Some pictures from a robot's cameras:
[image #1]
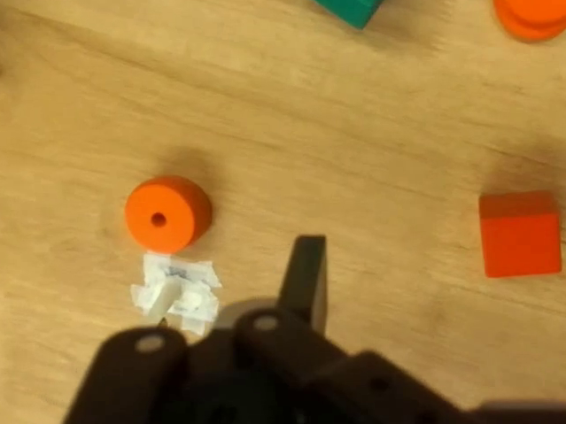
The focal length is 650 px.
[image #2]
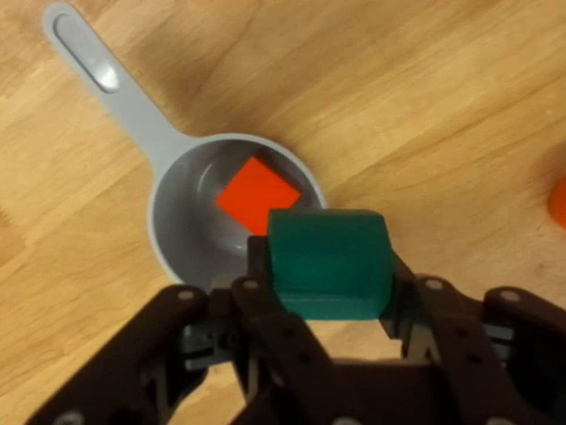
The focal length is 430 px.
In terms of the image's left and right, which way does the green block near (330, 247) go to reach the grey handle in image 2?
left
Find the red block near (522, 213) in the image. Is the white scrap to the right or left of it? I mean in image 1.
left
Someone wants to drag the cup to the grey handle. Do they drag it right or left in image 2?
left
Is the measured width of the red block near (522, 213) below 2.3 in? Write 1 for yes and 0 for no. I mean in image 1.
1
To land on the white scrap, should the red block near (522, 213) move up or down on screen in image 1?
down
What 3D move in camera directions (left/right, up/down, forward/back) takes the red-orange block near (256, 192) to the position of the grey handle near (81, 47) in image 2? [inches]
left by 3.1, then up by 2.5, then back by 1.2
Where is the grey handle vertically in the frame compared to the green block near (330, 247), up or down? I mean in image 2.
up
